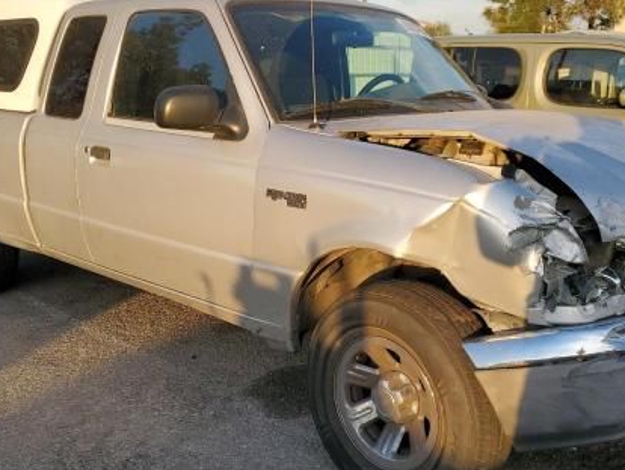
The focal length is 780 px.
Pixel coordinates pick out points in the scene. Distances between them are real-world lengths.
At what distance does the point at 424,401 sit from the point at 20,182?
10.0 ft

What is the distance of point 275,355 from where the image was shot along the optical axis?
447 centimetres

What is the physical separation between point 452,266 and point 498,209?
0.26m

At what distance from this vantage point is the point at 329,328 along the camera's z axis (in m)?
3.05

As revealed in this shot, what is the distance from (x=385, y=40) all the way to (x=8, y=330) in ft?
9.47

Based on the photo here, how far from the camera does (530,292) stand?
98.8 inches

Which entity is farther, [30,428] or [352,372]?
[30,428]

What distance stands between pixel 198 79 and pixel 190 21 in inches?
12.2

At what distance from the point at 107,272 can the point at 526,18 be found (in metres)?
26.9

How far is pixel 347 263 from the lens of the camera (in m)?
3.27

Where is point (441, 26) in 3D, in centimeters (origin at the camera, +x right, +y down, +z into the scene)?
(311, -502, 1866)

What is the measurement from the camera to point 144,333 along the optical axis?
4826 millimetres

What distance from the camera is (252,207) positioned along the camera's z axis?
3383 mm

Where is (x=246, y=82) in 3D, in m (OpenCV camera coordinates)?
(-0.29, -0.68, 3.50)

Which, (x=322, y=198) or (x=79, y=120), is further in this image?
(x=79, y=120)

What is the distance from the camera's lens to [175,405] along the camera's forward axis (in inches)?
151

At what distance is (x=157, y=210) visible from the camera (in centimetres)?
384

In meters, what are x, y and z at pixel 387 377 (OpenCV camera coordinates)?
(0.28, 0.53, 2.91)

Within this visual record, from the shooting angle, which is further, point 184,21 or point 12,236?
point 12,236

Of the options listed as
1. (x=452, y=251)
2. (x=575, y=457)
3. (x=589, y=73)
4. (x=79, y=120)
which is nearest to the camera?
(x=452, y=251)

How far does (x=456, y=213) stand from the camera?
8.64ft

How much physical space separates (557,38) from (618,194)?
4945mm

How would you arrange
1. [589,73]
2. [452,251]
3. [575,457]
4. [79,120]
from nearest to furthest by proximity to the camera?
[452,251] → [575,457] → [79,120] → [589,73]
